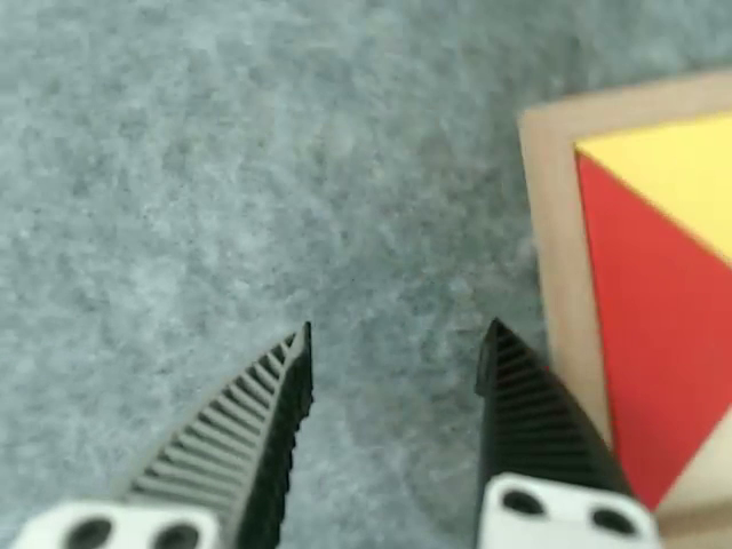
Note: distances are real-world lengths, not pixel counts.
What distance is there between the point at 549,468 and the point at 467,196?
0.073 metres

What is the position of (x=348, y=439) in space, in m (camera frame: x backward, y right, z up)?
(-0.139, -0.004, -0.044)

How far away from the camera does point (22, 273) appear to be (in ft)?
0.451

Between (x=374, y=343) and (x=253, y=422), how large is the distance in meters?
0.050

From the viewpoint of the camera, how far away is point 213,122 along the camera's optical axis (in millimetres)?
135

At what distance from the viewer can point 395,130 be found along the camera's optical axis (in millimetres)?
135

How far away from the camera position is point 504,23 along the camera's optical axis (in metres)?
0.133

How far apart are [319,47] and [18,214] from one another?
90 mm

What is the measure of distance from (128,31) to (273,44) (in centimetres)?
3.8

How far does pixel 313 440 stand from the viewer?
0.140 m

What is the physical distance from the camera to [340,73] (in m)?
0.134

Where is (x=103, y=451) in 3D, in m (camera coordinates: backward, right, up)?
(-0.141, -0.071, -0.048)

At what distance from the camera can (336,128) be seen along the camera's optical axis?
0.442 feet

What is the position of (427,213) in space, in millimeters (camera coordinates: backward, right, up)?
(-136, 17, 16)

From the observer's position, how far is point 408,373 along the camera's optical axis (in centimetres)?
13.8

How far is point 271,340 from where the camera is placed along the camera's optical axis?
13.8 cm

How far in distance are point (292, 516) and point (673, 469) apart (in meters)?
0.099

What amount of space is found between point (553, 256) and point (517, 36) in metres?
0.057
